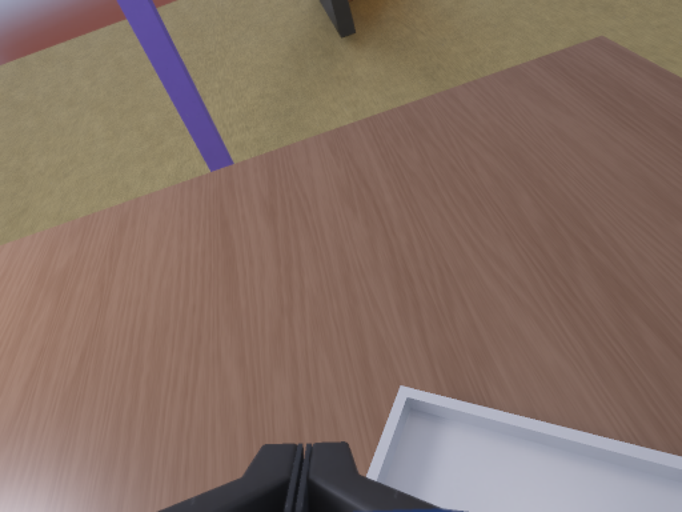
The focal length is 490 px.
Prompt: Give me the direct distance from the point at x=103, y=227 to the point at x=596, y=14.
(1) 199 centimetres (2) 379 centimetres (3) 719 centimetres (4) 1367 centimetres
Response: (1)

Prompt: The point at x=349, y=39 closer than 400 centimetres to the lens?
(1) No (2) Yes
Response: (2)

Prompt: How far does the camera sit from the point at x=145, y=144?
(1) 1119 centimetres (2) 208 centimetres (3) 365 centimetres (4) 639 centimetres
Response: (2)

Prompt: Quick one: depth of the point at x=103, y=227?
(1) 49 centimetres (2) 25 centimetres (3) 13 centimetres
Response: (1)

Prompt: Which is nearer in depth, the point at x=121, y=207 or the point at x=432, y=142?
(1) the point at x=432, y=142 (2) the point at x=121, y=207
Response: (1)

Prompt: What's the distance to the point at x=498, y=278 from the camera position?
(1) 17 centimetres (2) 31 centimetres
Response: (2)

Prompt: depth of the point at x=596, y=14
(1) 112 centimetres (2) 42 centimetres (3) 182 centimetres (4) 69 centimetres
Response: (3)

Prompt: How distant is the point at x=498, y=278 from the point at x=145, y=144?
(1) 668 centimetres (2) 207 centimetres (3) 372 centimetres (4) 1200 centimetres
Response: (2)

